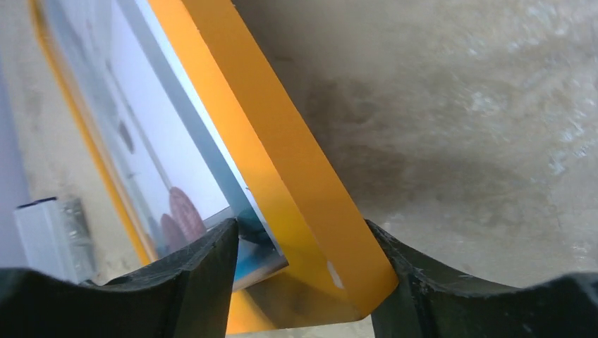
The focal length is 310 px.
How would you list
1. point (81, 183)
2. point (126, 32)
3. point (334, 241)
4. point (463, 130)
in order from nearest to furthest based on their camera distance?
point (334, 241)
point (463, 130)
point (126, 32)
point (81, 183)

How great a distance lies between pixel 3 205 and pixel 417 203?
808 millimetres

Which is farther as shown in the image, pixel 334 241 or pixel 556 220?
pixel 556 220

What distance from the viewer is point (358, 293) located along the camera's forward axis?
9.1 cm

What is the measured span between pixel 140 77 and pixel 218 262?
0.443ft

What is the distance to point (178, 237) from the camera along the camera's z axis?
0.209 meters

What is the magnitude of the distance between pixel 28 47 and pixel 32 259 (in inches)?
14.27

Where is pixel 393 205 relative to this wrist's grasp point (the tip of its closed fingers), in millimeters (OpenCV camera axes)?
(54, -7, 34)

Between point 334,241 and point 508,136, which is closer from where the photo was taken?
point 334,241

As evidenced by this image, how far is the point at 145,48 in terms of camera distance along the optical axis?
0.163 meters

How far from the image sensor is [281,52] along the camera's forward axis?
0.205 meters

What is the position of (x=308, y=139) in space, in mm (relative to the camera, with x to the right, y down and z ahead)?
(1, -12, 105)

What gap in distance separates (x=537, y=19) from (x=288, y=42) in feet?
0.436

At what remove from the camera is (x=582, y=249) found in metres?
0.135

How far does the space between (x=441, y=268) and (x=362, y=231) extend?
0.025 meters

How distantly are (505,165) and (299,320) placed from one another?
119mm

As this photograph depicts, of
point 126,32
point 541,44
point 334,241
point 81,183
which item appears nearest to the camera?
point 334,241

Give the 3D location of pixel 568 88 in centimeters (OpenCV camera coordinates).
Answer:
(11.1, -3.6, 12.7)

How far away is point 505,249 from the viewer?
0.152m

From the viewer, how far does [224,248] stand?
0.360 feet

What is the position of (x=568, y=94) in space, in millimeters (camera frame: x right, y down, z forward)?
(111, -33, 128)

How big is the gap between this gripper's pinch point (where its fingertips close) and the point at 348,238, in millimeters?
55

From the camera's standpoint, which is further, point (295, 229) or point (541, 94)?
point (541, 94)

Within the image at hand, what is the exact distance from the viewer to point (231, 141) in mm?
108

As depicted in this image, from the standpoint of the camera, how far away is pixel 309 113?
0.664ft

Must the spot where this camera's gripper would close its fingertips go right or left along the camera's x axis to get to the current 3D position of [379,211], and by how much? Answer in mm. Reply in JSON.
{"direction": "right", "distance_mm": 48}

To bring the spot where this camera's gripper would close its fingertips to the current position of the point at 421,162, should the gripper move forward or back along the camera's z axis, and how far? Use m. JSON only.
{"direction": "forward", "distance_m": 0.019}
